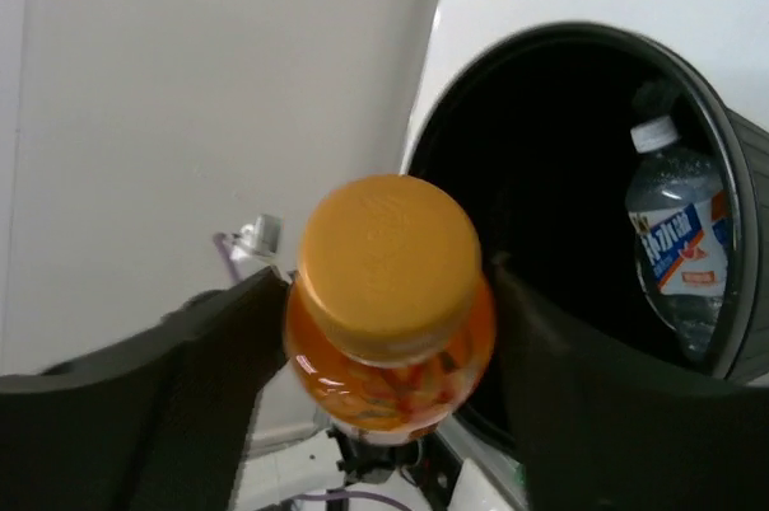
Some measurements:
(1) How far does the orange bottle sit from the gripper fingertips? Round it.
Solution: 4 cm
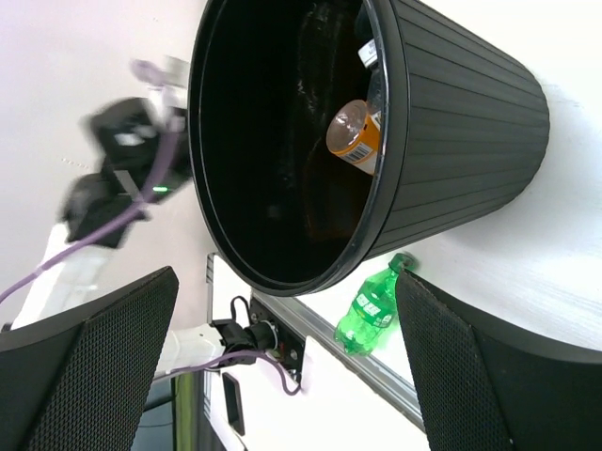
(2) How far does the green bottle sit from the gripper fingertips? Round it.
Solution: 36 cm
